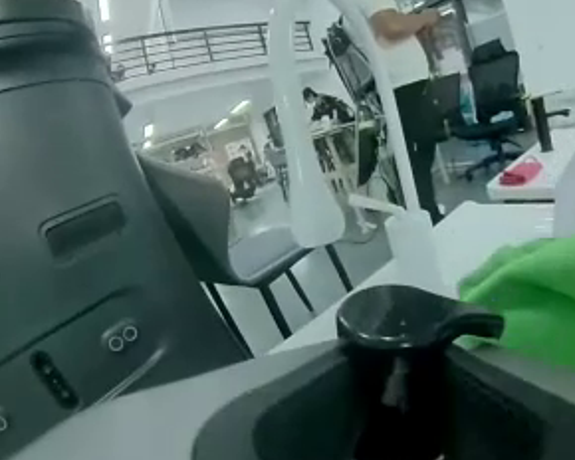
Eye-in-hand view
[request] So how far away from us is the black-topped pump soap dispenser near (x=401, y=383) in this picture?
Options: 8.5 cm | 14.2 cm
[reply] 8.5 cm
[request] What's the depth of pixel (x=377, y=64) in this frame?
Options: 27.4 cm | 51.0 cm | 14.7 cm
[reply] 27.4 cm
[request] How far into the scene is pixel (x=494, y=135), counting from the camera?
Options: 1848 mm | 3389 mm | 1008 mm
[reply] 1848 mm
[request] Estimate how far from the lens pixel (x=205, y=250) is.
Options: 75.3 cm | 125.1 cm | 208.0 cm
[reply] 75.3 cm
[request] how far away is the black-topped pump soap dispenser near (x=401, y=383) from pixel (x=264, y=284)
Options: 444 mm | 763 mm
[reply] 763 mm
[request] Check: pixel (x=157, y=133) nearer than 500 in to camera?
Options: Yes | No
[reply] Yes
